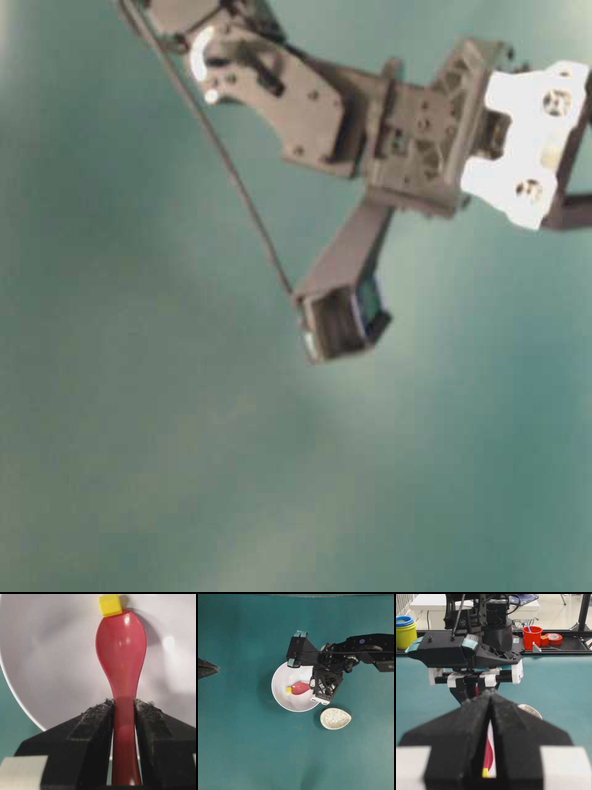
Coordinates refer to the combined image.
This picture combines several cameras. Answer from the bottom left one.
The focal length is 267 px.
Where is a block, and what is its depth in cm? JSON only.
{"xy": [110, 604], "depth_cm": 18.4}
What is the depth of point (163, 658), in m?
0.204
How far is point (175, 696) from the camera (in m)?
0.194
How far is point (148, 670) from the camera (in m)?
0.210
